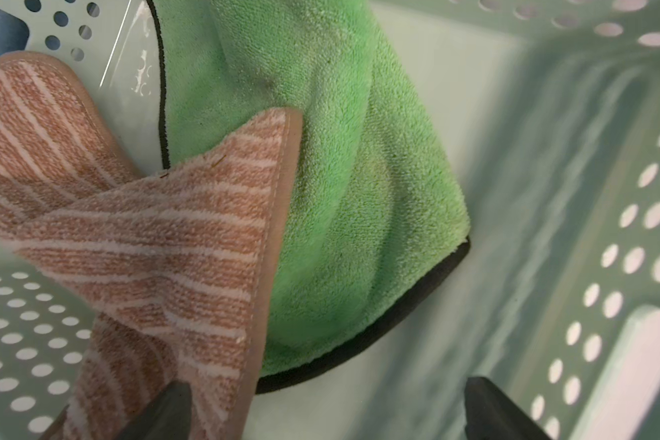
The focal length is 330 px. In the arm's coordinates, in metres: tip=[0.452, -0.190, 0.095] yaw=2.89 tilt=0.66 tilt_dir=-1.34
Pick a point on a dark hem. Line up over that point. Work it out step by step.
Dark hem: at (406, 304)
Where the gripper would land: (375, 319)
Gap right in the picture ≈ 0.014 m
Gap up in the picture ≈ 0.007 m
Picture right, in the arm's axes = (cos(yaw), sin(yaw)) = (cos(2.89), sin(2.89)) = (-0.969, 0.249)
Picture up, in the arm's axes = (-sin(yaw), cos(yaw)) = (-0.249, -0.969)
Move = gap right · picture right + gap up · picture up = 0.014 · (-0.969, 0.249) + 0.007 · (-0.249, -0.969) = (-0.015, -0.003) m
Target = tip + move = (0.452, -0.190) + (-0.015, -0.003) = (0.437, -0.193) m
Distance to move = √((-0.015)² + (-0.003)²) = 0.015 m
Lined up before moving (within 0.02 m)? 0.015 < 0.02, so yes
